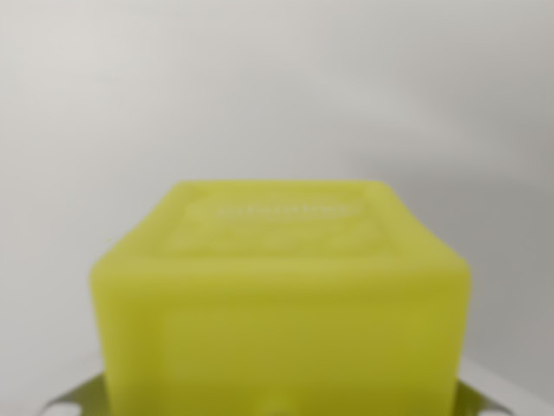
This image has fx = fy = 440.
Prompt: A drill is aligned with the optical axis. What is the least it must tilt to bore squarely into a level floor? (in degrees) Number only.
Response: 16

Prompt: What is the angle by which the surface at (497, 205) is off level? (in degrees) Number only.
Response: 0

